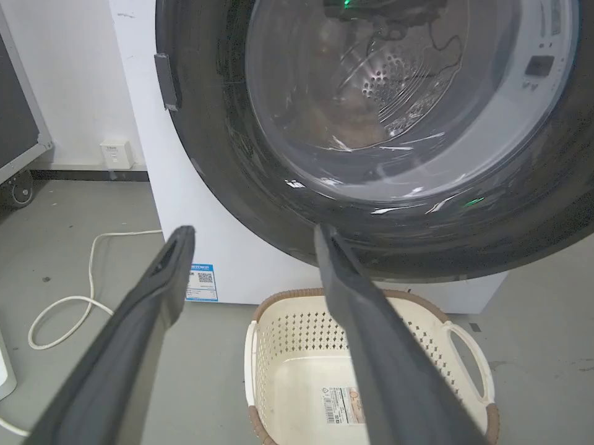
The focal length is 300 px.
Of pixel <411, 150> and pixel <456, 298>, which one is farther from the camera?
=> Pixel <456, 298>
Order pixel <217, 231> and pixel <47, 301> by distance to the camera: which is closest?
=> Pixel <217, 231>
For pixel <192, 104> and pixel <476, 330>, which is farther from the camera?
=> Pixel <476, 330>
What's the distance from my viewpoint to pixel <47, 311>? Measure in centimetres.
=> 61.5cm
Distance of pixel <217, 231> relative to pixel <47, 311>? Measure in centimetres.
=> 47.8cm
